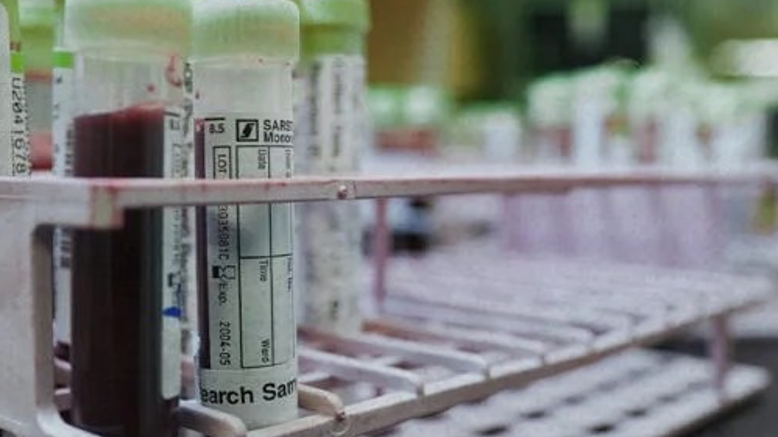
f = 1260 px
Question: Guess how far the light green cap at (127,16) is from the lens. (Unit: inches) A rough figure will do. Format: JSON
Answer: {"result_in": 7}

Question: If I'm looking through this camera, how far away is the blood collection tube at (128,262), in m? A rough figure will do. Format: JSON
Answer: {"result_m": 0.19}

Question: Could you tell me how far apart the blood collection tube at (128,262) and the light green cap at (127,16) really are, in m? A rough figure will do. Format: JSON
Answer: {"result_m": 0.04}

